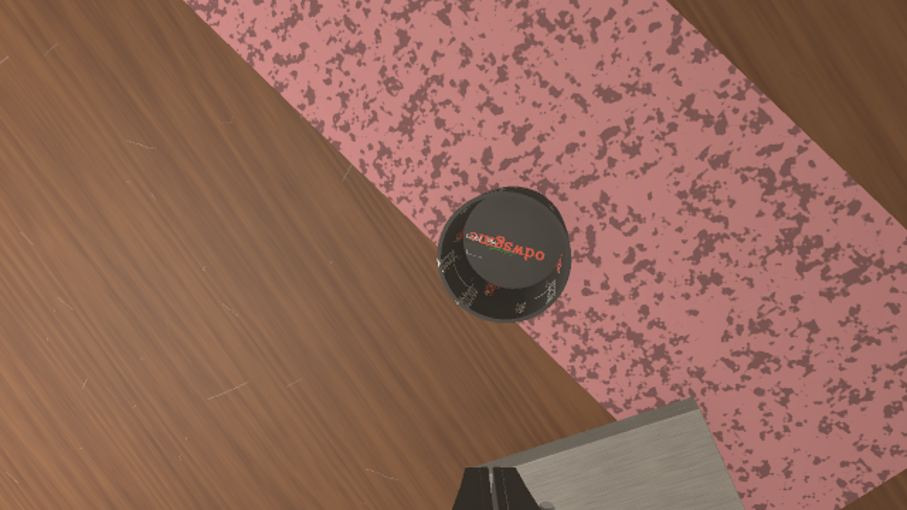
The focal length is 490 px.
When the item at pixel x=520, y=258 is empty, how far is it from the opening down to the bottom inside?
around 6.9 cm
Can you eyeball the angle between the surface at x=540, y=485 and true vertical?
around 90°
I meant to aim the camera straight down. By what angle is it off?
around 16°
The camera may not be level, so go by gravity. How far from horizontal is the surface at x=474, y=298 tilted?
around 89°
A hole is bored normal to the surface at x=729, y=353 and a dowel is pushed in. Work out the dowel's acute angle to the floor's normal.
around 0°
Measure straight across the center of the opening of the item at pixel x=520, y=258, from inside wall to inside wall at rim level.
around 7.7 cm
